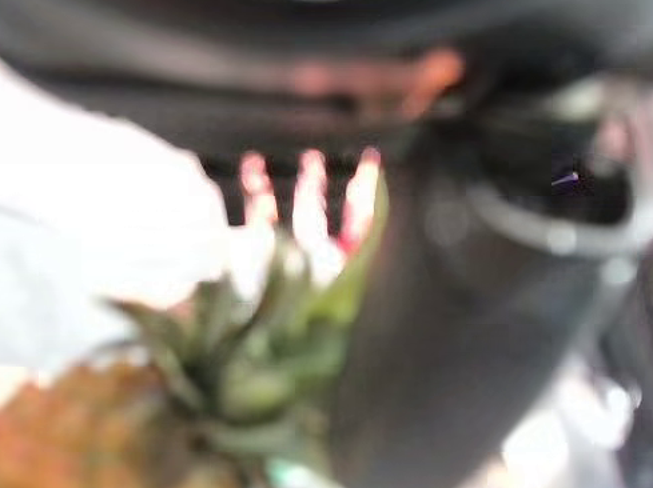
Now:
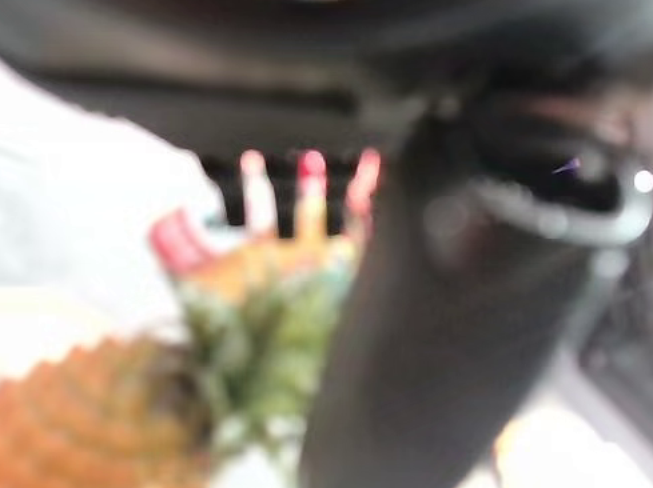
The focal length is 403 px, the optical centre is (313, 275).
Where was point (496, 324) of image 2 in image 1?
on the gripper
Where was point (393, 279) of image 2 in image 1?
on the gripper
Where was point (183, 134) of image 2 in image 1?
on the gripper
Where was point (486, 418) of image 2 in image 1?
on the gripper
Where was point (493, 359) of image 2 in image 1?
on the gripper
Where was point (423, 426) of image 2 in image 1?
on the gripper
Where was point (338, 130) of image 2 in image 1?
on the gripper
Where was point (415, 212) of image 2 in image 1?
on the gripper
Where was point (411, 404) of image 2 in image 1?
on the gripper
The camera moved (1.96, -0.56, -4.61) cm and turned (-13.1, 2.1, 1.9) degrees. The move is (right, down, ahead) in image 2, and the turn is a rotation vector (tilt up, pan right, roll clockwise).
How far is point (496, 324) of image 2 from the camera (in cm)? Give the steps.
Match in image 1: it moves with the camera, so can't triangulate
Estimated depth ≈ 6.0 cm
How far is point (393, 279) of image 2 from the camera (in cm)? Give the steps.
Match in image 1: it moves with the camera, so can't triangulate
Estimated depth ≈ 6.2 cm
